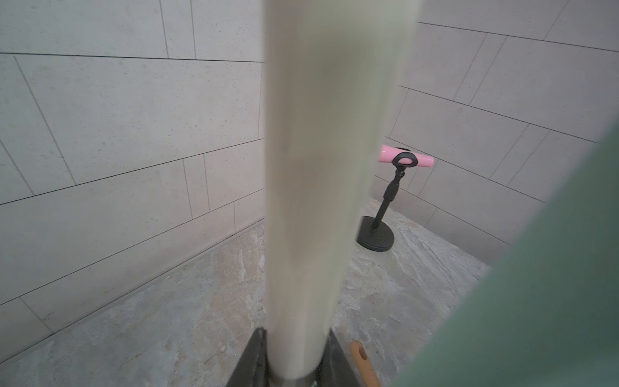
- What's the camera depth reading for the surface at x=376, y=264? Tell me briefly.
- Approximately 52 centimeters.
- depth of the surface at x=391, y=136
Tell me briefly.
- Looks like 72 centimeters.
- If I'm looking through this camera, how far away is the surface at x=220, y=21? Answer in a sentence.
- It's 31 centimeters away.
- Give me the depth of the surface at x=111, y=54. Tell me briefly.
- Somewhere near 24 centimeters.
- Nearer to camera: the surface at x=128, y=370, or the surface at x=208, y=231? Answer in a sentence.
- Pretty sure it's the surface at x=128, y=370.
